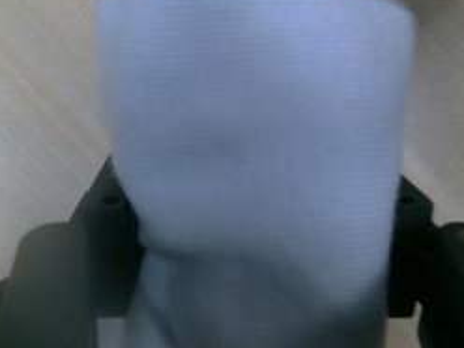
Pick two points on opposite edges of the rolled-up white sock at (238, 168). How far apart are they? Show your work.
Physical size ≈ 5.2 cm
Endpoints: (115, 168), (399, 168)
Size in the image = 399 - 115 = 284 px
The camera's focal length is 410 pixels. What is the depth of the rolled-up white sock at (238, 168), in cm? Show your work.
Depth = focal length * physical size / size in the image = 410 * 5.2 / 284 = 7.5 cm
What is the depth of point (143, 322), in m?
0.080
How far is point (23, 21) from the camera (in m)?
0.105
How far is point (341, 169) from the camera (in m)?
0.069
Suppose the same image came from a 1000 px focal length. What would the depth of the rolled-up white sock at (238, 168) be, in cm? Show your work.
Depth = focal length * physical size / size in the image = 1000 * 5.2 / 284 = 18.3 cm
